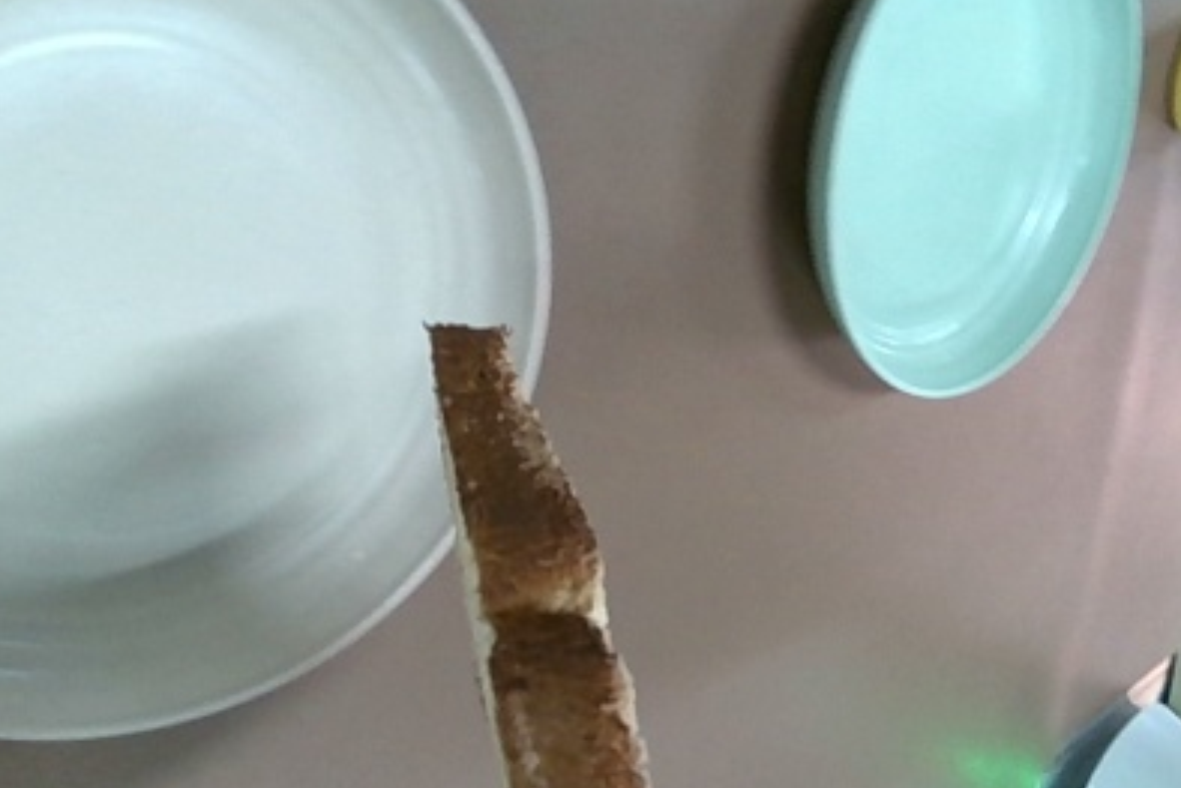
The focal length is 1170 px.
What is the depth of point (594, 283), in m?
0.361
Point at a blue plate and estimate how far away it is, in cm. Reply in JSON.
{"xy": [981, 79], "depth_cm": 45.5}
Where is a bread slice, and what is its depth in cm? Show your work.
Pixel: (556, 684)
Edge pixels: (474, 631), (604, 606)
Apparent span = √((604 - 474)² + (631 - 606)²) = 132 px
Physical span ≈ 1.6 cm
Depth = focal length · physical span / apparent span = 1170 · 1.6 / 132 = 14.2 cm
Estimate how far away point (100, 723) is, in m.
0.275
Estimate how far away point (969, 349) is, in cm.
49.0
